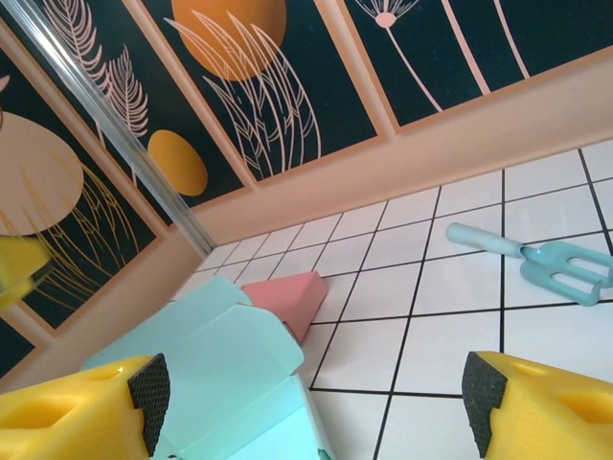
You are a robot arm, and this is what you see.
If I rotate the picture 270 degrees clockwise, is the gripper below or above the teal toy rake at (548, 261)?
Below

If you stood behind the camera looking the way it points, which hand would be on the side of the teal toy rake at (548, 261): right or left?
Right

